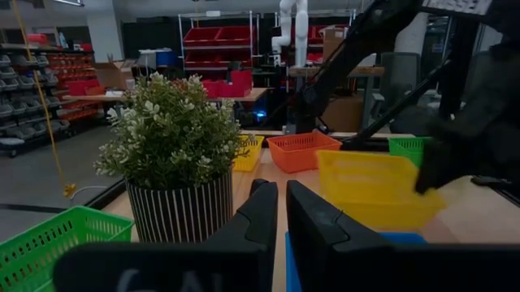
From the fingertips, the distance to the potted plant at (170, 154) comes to 19.8 centimetres.
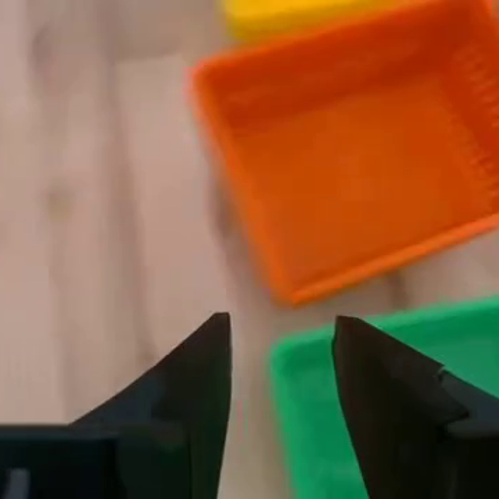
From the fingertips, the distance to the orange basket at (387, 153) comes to 18.0 centimetres.
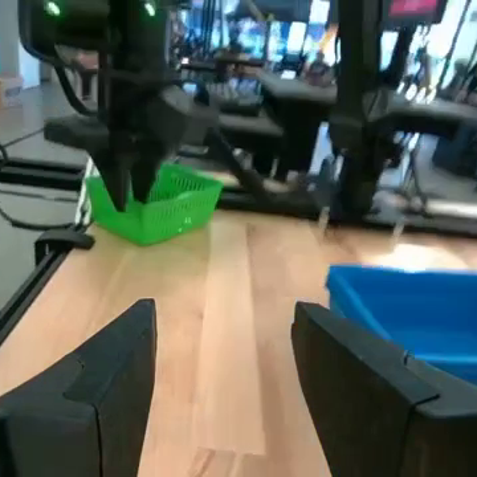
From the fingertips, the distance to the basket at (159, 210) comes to 37.3 centimetres.
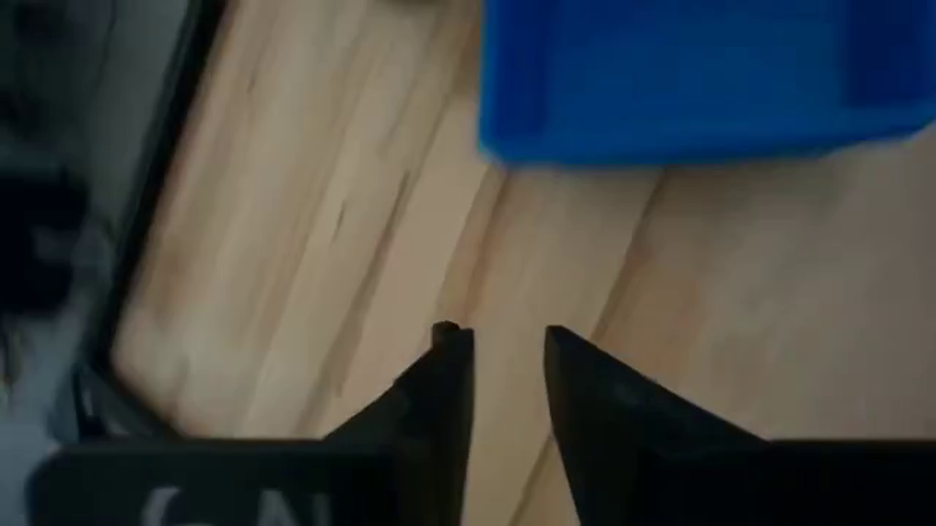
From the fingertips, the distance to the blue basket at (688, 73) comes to 19.5 centimetres.
